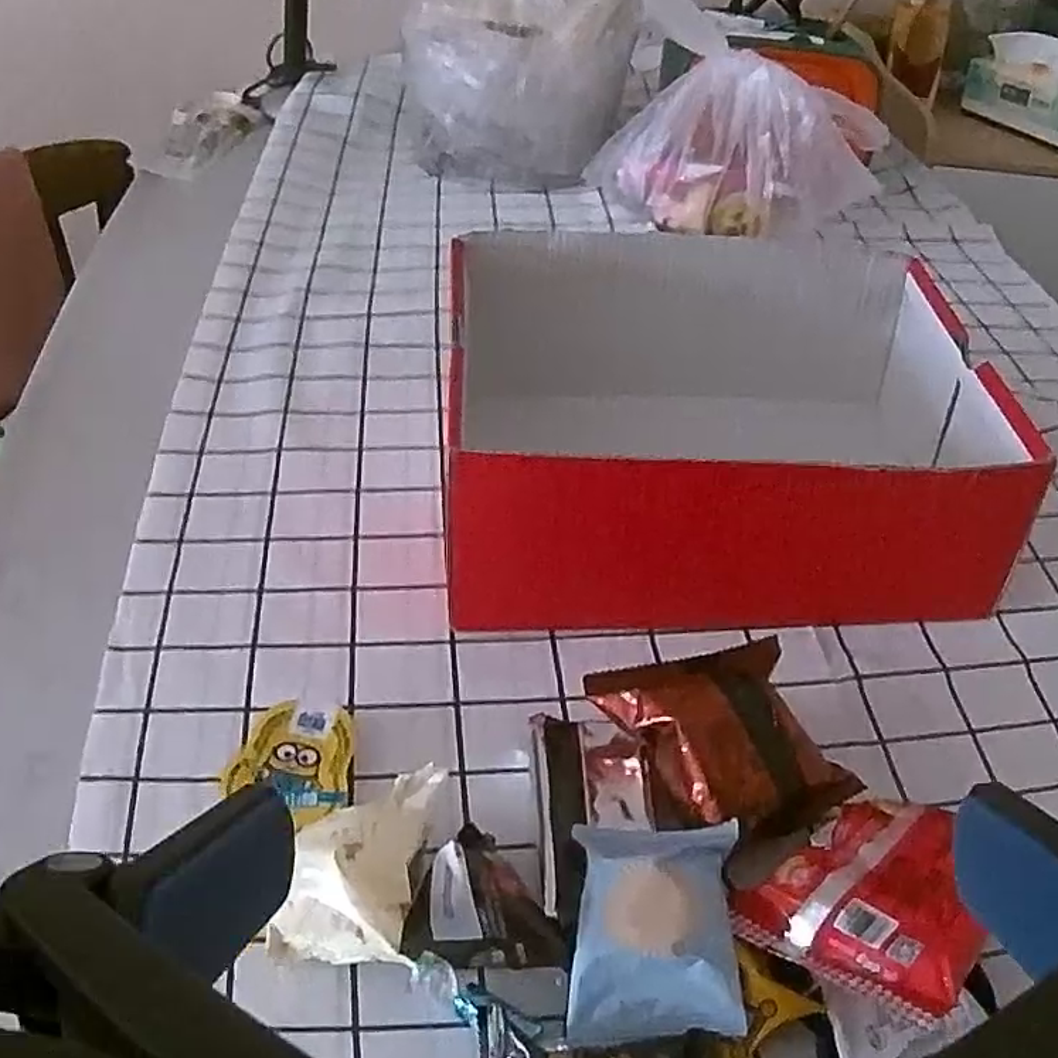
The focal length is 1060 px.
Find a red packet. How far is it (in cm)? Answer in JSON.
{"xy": [861, 905], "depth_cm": 35.7}
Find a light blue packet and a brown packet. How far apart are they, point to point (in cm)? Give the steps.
Light blue packet: pixel (656, 969), depth ~ 34.4 cm
Brown packet: pixel (727, 751), depth ~ 39.8 cm
Offset across the image ~ 7.3 cm
Depth offset = 39.8 - 34.4 = 5.4 cm
Total distance = sqrt(offset across the image**2 + depth offset**2) = sqrt(7.3**2 + 5.4**2) = 9.1 cm
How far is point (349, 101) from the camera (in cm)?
98.5
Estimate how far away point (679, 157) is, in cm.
82.6
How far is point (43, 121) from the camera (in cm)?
109.5
